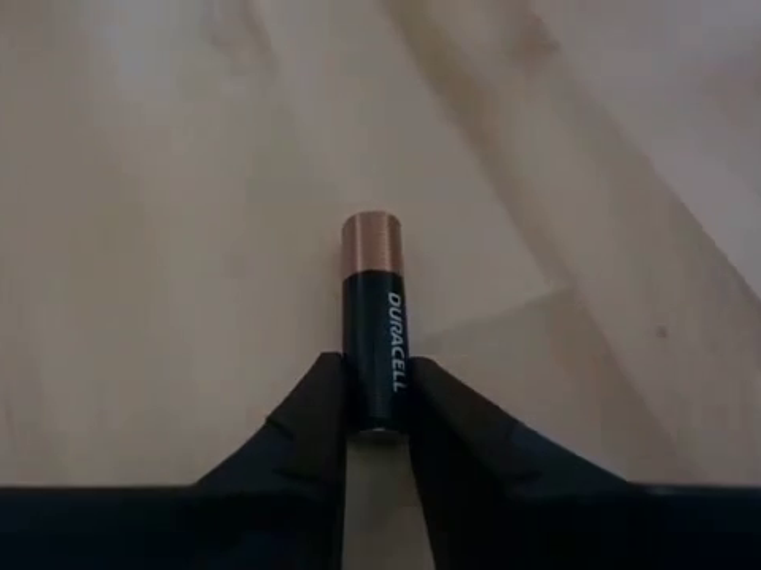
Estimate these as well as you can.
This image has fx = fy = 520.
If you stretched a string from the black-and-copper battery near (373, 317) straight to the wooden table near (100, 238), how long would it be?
6.7 cm
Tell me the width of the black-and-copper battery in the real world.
1.3 cm
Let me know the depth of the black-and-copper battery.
10.4 cm
